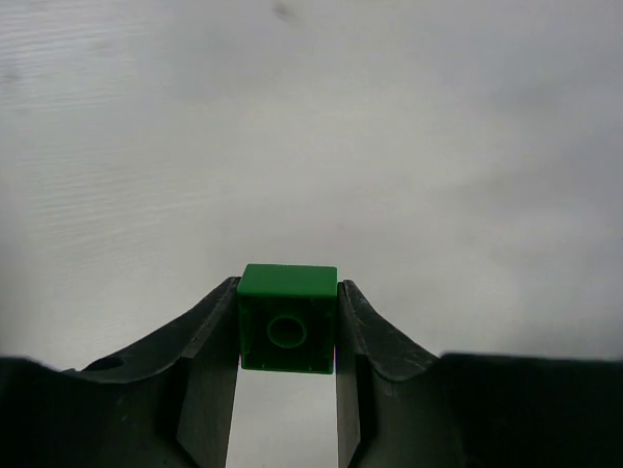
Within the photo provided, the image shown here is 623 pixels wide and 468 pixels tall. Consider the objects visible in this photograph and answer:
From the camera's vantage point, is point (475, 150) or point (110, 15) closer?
point (110, 15)

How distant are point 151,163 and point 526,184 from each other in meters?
0.365

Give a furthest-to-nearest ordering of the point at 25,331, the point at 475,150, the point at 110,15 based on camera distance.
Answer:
the point at 475,150, the point at 25,331, the point at 110,15

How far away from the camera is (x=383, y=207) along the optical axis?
37.3 centimetres

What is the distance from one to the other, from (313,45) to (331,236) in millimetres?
157

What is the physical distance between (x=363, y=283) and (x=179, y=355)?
1.034 feet

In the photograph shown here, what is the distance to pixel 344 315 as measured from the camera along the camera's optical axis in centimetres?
11.0

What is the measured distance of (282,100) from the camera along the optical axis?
0.321 m

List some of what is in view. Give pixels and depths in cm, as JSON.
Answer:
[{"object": "dark green lego", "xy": [287, 315], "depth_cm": 12.4}]

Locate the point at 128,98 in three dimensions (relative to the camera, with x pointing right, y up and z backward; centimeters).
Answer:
(-12.9, 9.6, -28.3)

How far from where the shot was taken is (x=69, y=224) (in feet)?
0.941

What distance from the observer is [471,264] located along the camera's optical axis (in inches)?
16.72

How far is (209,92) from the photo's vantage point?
30.1cm

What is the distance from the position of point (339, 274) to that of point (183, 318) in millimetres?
277

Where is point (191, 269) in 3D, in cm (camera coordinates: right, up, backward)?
(-9.7, -2.9, -32.5)

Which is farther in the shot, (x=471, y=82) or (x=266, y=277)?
(x=471, y=82)

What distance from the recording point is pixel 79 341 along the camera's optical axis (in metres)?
0.307

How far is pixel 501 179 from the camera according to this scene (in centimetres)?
41.4
